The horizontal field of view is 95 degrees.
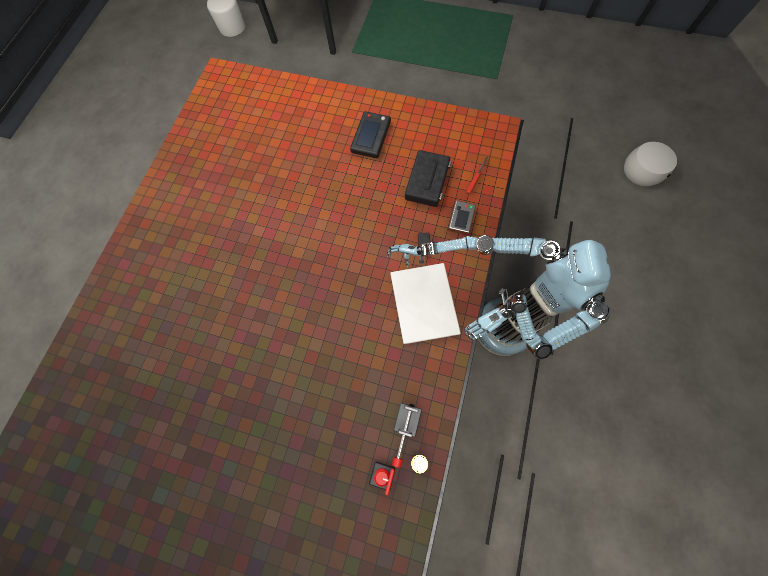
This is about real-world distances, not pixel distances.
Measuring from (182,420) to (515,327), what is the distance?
2.176 metres

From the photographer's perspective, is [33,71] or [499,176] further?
[33,71]

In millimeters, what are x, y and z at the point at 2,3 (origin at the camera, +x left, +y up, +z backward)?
(3873, 2888, -3574)

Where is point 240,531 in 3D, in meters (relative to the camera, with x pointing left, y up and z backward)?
(0.781, -1.325, -1.916)

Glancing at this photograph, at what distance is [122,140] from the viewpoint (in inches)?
151.95

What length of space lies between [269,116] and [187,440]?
2.350m

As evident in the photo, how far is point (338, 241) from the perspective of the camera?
7.899ft

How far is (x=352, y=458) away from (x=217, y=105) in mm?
2796

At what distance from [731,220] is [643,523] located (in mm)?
2814

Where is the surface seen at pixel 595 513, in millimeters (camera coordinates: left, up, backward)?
(-1590, -1695, -2647)

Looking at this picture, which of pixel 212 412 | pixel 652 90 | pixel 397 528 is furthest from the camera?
pixel 652 90

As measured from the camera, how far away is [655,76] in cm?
383.3

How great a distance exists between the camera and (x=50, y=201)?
366.2 centimetres

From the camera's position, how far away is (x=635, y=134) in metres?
3.623

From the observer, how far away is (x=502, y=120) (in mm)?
2651

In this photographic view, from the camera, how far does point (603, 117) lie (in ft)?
12.142

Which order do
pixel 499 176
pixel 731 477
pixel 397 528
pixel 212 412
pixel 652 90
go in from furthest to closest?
pixel 652 90
pixel 731 477
pixel 499 176
pixel 212 412
pixel 397 528

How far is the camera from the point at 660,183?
11.303ft

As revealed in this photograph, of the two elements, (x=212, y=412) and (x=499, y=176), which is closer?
(x=212, y=412)

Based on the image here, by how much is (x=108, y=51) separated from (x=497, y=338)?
5550 millimetres

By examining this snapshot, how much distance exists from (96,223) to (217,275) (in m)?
2.224

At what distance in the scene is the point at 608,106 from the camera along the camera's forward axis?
3.740m

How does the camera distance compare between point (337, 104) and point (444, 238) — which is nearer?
point (444, 238)
